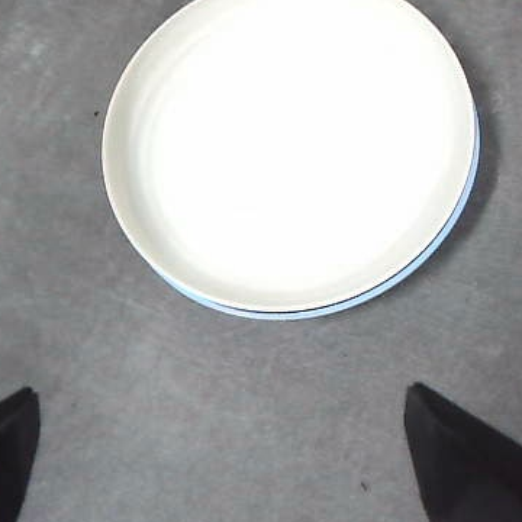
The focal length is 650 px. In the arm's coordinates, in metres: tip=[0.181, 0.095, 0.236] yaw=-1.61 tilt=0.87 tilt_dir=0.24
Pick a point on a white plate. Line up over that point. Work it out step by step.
White plate: at (290, 137)
Going straight down, the gripper lands at: (361, 505)
Error right in the image: about -0.023 m
Error up in the image: about 0.204 m
Image right, in the arm's axes = (cos(yaw), sin(yaw)) = (cos(-1.61), sin(-1.61)) = (-0.039, -0.999)
Image up, in the arm's axes = (-sin(yaw), cos(yaw)) = (0.999, -0.039)
Move = error right * image right + error up * image up = -0.023 * (-0.039, -0.999) + 0.204 * (0.999, -0.039) = (0.205, 0.015) m
Target = tip + move = (0.181, 0.095) + (0.205, 0.015) = (0.386, 0.110) m
Distance to move = sqrt(0.205^2 + 0.015^2) = 0.206 m
Lined up already (within 0.02 m)? 0.206 >= 0.02, so no
